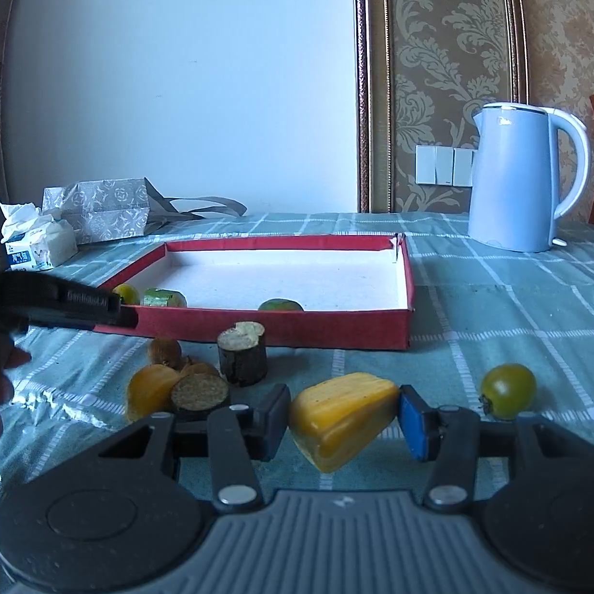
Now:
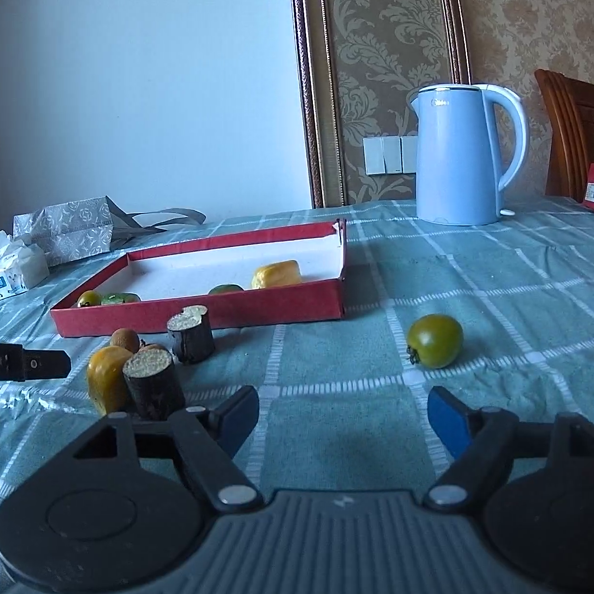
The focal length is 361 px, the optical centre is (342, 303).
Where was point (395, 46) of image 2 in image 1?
[456, 53]
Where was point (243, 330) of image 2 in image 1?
[297, 351]
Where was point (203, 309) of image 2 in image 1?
[260, 328]
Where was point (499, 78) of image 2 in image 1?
[555, 99]
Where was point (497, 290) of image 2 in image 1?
[557, 331]
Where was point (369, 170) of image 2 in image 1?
[419, 179]
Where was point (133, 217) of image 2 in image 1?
[171, 202]
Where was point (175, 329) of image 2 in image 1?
[228, 348]
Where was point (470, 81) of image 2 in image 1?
[528, 99]
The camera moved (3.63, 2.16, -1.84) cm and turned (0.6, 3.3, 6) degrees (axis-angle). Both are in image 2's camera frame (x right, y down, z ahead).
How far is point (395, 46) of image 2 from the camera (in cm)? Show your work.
Match in image 1: (456, 53)
Lens distortion: too large to triangulate
Estimated depth ≈ 67.7 cm
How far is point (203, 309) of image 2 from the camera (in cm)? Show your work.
Match in image 1: (260, 328)
Lens distortion: too large to triangulate
Estimated depth ≈ 26.0 cm
